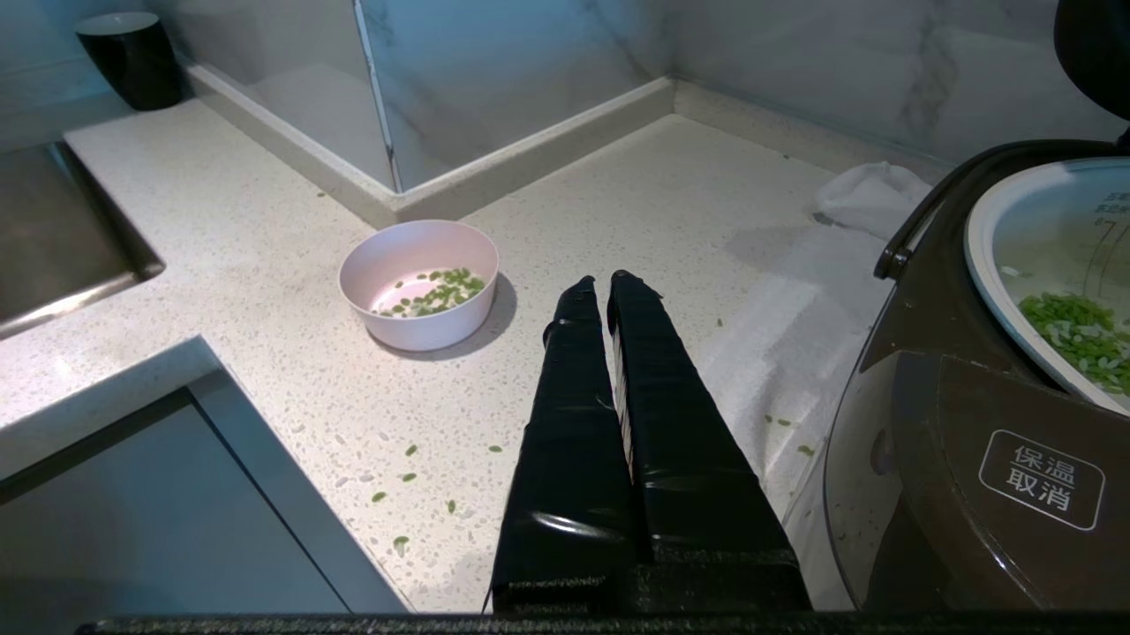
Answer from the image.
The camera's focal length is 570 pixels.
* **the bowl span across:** 11.6 cm
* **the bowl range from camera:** 47.2 cm
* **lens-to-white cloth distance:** 50.8 cm
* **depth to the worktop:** 49.6 cm
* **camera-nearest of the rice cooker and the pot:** The rice cooker
